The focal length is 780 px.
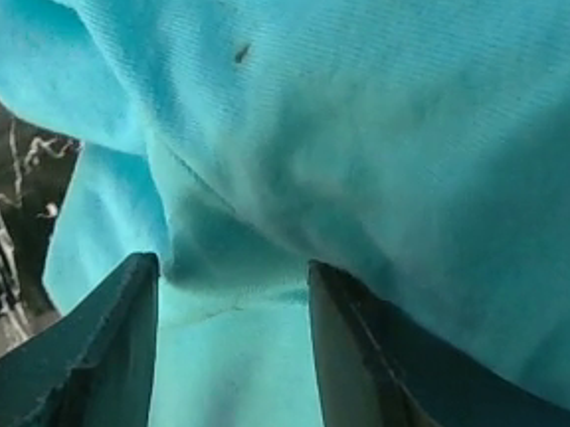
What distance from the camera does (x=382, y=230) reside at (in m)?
0.13

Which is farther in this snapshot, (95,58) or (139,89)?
(95,58)

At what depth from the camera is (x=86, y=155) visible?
0.624 ft

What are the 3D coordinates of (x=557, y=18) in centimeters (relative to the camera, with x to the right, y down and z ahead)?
(3.3, -2.4, 9.4)

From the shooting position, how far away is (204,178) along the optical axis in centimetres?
14.5

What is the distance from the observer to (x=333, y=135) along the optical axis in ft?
0.41

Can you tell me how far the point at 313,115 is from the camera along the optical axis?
12.4 centimetres

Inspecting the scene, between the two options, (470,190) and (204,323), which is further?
(204,323)

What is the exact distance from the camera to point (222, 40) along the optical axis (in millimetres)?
132

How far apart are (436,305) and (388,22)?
4.6cm

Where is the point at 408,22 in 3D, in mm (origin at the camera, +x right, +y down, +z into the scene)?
(17, -26, 106)

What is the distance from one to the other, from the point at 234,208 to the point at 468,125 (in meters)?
0.05

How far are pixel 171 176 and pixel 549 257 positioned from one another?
0.07m

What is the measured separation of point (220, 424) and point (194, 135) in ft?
0.30

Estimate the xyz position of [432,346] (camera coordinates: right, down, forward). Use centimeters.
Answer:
(1.8, 1.6, 9.8)

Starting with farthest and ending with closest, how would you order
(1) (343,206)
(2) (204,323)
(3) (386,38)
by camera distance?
(2) (204,323) > (1) (343,206) > (3) (386,38)

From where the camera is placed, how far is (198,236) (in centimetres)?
15.6

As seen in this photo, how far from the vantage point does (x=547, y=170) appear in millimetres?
104

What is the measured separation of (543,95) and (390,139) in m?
0.03

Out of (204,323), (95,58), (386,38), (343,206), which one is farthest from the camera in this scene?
(204,323)

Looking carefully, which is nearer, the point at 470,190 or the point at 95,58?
the point at 470,190

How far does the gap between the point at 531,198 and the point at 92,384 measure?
0.06 m

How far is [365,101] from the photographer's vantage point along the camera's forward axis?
0.384 ft
